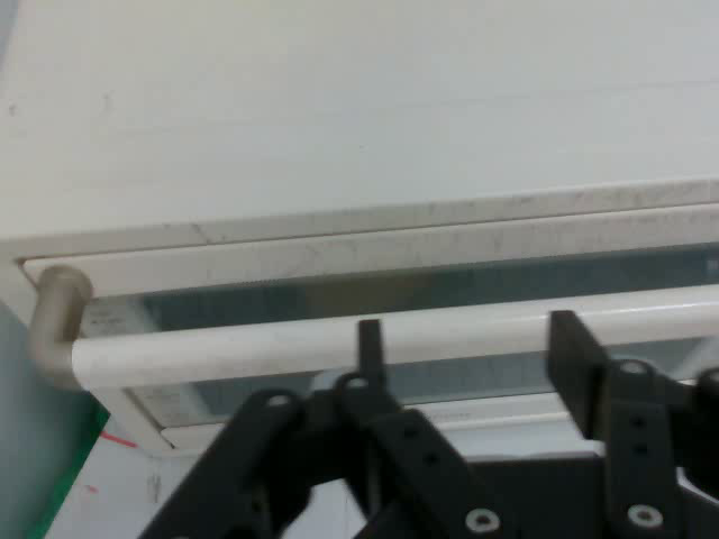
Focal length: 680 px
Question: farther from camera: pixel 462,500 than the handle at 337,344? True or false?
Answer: false

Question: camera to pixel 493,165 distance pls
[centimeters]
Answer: 26.7cm

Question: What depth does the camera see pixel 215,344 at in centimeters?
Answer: 25.4cm

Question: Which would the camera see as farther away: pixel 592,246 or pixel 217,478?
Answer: pixel 592,246

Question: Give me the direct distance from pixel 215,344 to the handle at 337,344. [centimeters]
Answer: 4.6cm

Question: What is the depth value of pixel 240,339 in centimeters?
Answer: 25.4cm

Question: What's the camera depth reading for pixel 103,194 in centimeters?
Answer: 27.0cm

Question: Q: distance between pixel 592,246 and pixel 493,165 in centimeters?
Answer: 5.8cm

